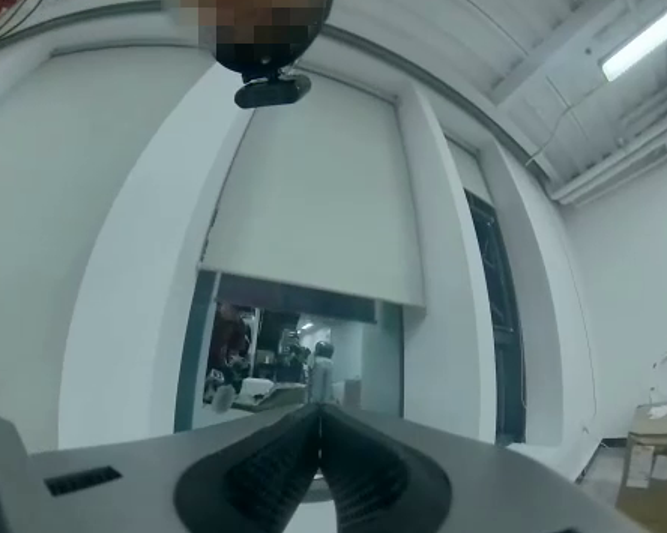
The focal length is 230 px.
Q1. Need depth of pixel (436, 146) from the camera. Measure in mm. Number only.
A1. 948

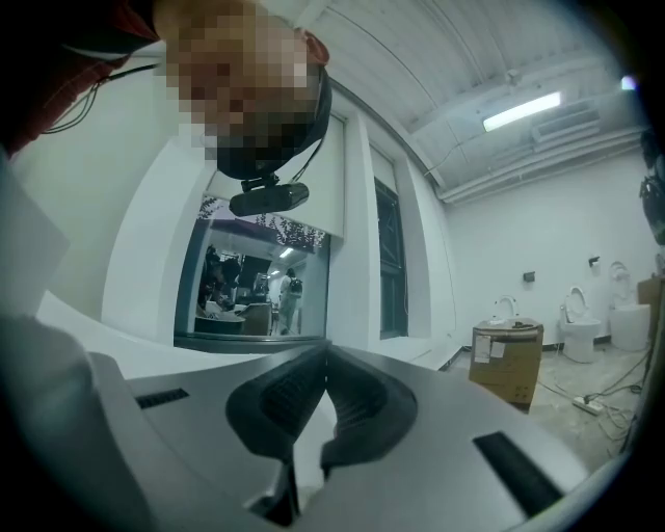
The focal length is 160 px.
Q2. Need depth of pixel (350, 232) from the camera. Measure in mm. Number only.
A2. 926

